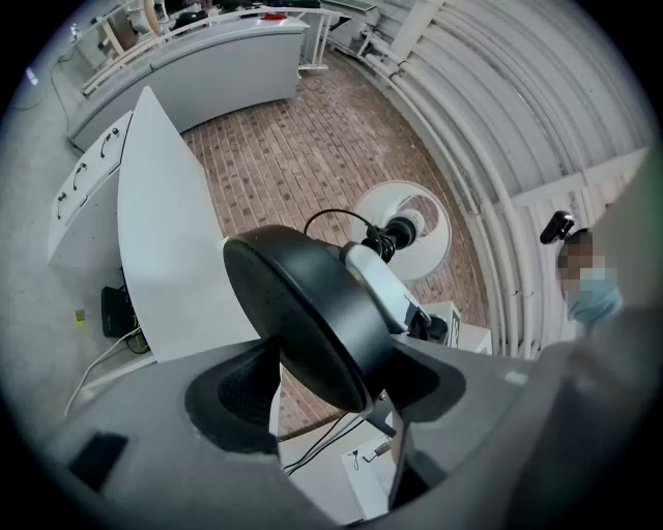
depth order the spot at pixel column 384, row 295 vs the spot at pixel column 397, row 144 - farther ... The spot at pixel column 397, row 144
the spot at pixel column 374, row 139 camera range ... 1012 mm
estimated 3D distance, the spot at pixel column 459, row 219 to the spot at pixel column 384, row 295 ... 1582 mm
real distance the spot at pixel column 233, row 233 to the spot at pixel column 240, row 163 ... 450 mm
depth order the spot at pixel column 459, row 219 vs the spot at pixel column 233, row 233 - farther ... The spot at pixel column 459, row 219
